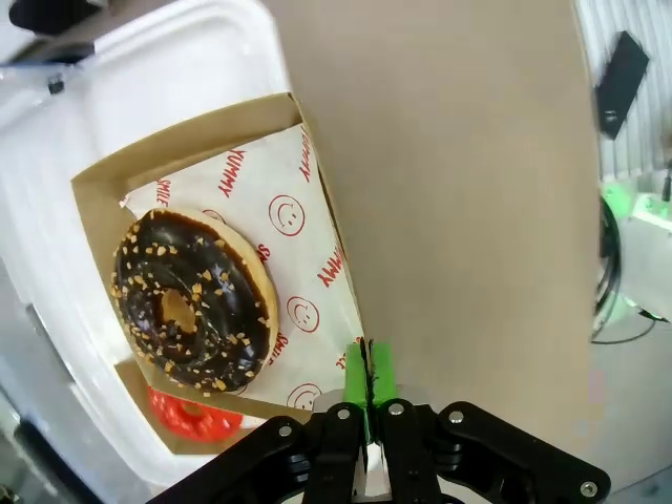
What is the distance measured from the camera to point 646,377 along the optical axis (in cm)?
60.3

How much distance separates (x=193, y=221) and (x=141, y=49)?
163mm

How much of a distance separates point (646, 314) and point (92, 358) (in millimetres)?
802

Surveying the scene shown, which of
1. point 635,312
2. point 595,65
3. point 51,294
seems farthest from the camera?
point 635,312

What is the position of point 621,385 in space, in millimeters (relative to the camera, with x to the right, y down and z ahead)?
(591, 266, 598)

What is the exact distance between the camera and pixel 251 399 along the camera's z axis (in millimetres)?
185

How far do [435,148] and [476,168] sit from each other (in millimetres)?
37

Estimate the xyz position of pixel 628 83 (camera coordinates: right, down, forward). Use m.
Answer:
(0.387, -0.230, 0.356)

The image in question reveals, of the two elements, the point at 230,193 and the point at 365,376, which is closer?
the point at 365,376

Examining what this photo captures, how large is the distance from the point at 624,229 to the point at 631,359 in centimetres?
32.5

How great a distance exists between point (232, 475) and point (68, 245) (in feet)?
0.956

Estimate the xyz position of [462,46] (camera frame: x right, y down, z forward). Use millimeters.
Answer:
(93, -154, 238)

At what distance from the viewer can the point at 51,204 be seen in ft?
0.858

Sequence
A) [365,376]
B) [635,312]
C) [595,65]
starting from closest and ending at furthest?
[365,376] → [595,65] → [635,312]

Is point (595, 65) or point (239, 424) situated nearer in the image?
point (239, 424)

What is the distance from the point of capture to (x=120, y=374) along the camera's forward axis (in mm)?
298

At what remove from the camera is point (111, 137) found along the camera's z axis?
24.4 centimetres

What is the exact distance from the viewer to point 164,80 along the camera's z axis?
23.1 centimetres

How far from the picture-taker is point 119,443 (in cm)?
36.0

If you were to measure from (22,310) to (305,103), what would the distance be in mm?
333

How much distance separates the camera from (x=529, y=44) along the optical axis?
0.236 meters

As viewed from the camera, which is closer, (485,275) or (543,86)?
(543,86)

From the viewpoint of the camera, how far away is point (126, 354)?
32.0 centimetres
